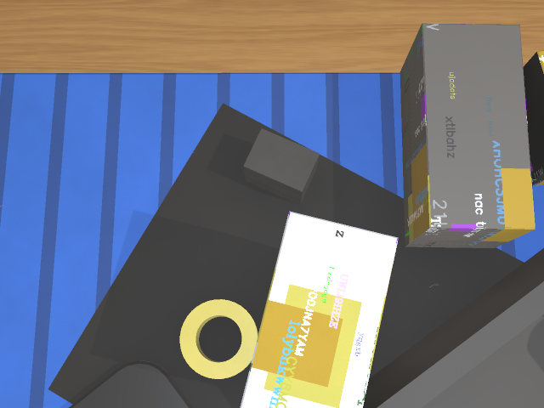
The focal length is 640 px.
Query: Looking at this photo, what's the depth of the box located at (465, 138)?
Result: 411 millimetres
Query: Looking at this photo, what's the depth of the spot at pixel (484, 91)?
Result: 418 millimetres
Query: Looking at this photo, what's the depth of the spot at pixel (458, 31)?
Result: 427 millimetres
Query: Looking at this photo, what's the depth of the spot at pixel (352, 277)?
Result: 319 millimetres
Query: Looking at this photo, what's the depth of the spot at pixel (508, 285)?
Result: 422 millimetres
